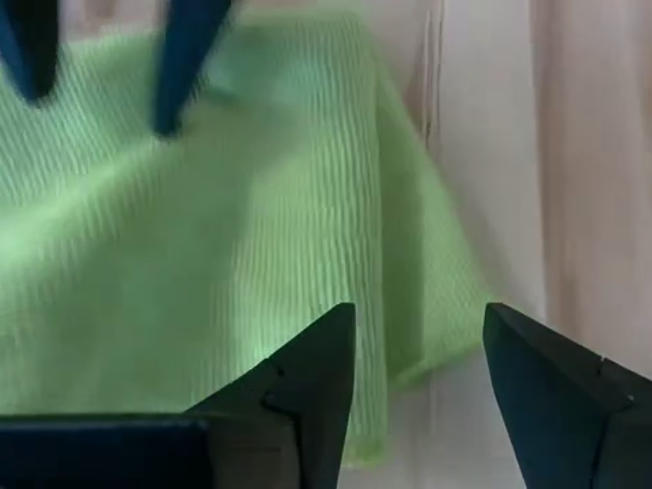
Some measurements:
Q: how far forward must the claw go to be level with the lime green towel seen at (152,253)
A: Roughly 1.5 in.
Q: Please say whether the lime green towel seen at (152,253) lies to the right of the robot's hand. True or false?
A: False.
